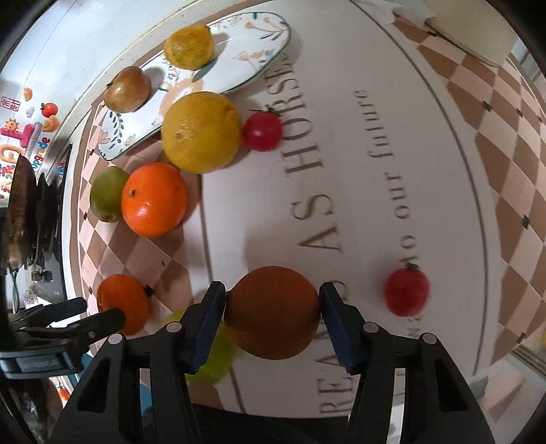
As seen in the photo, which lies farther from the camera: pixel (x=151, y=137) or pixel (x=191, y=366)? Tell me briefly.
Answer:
Pixel (x=151, y=137), by depth.
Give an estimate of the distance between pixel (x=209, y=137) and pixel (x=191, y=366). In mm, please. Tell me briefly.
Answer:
122 millimeters
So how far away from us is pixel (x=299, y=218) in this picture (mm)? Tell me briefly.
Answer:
It's 146 millimeters away.
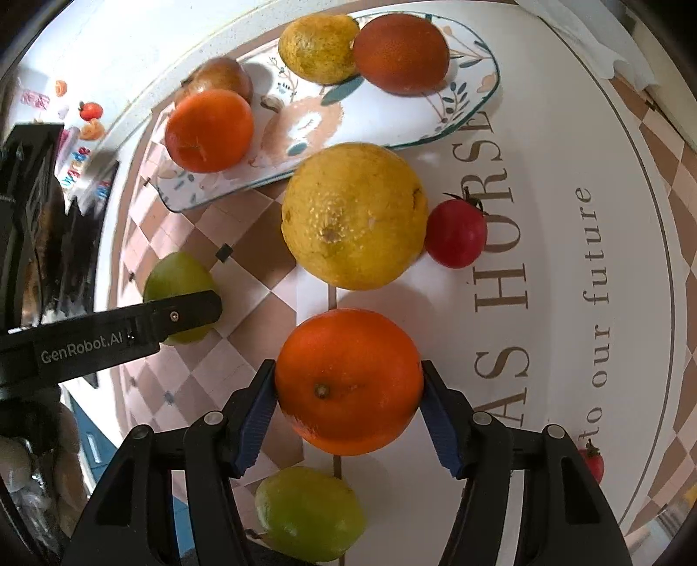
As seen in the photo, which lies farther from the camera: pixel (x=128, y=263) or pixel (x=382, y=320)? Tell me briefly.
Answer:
Pixel (x=128, y=263), by depth.
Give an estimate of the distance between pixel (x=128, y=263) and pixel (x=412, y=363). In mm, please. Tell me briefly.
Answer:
325 millimeters
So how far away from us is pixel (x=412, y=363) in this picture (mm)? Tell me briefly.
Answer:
It's 97 millimeters away.
